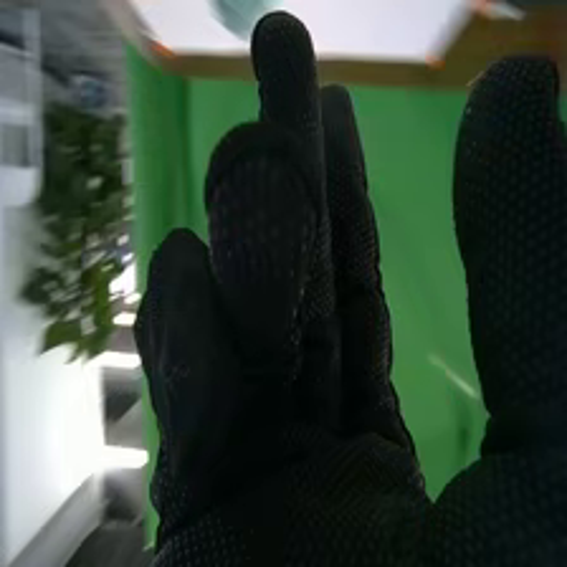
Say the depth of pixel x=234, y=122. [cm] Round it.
127 cm, roughly.
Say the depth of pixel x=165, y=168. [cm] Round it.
127 cm, roughly.
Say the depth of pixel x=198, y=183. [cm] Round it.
129 cm, roughly.
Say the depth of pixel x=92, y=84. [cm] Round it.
236 cm, roughly.
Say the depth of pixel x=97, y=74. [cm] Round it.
236 cm, roughly.
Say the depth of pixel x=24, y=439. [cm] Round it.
225 cm, roughly.
